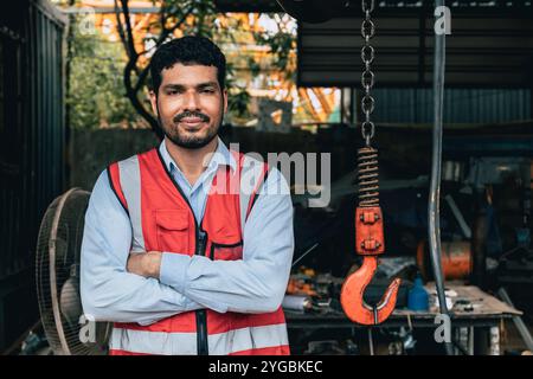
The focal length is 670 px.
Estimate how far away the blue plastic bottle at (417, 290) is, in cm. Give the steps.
Opposite edges: (418, 274), (417, 311)
True size ~ 25.4 cm
Size in the image = sqrt((418 - 417)**2 + (311 - 274)**2) = 37 px
Depth = focal length * true size / size in the image = 670 * 25.4 / 37 = 459.9 cm
